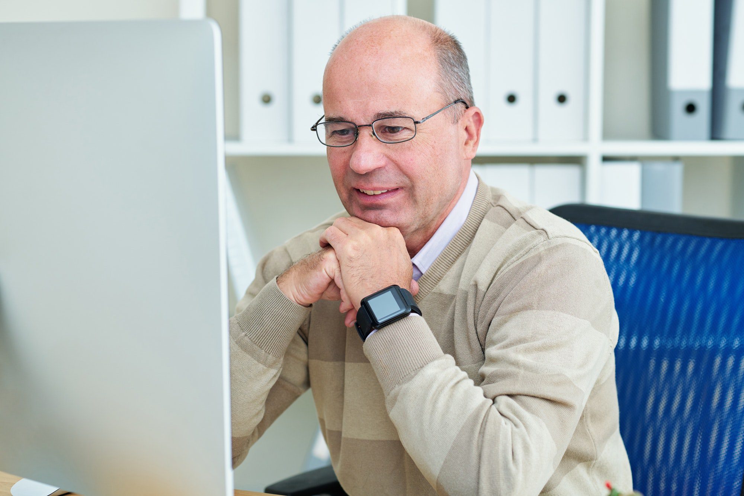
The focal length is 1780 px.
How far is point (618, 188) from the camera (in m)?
3.00
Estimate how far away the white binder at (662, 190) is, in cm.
301.3
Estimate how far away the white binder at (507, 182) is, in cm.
301.8
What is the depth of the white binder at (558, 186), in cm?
301.9
